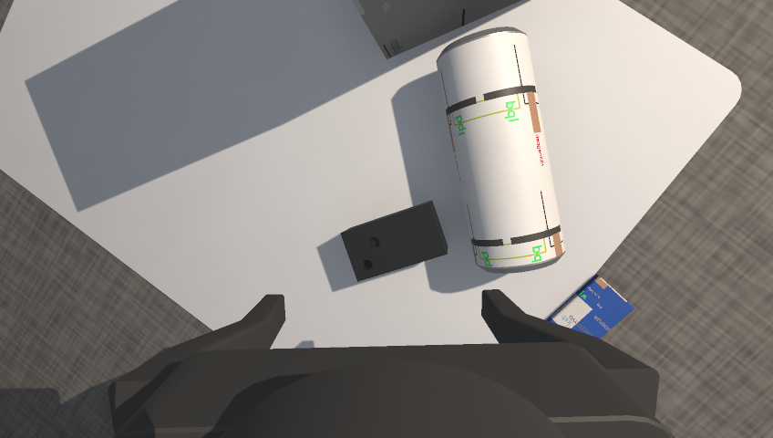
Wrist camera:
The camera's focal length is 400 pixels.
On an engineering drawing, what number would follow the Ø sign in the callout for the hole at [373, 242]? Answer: 0.8 cm.
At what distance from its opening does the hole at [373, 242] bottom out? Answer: 0.3 cm.
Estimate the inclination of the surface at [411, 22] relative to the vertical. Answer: 0°.
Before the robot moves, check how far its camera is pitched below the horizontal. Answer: 79°.
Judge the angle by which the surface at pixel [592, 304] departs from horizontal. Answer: 0°.
